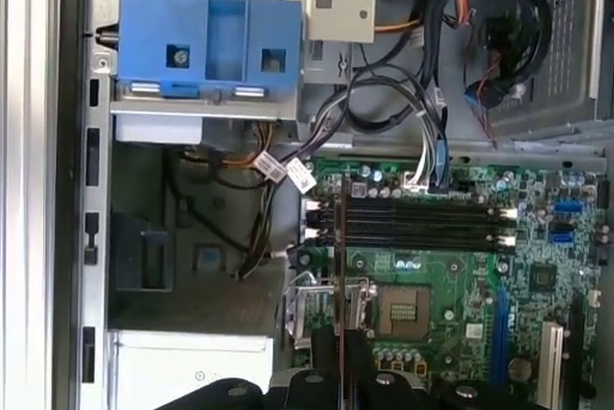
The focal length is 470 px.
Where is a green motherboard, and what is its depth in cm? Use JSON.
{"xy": [453, 315], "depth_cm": 37.2}
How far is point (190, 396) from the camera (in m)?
0.105
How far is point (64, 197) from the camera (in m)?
0.214
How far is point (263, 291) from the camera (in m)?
0.319
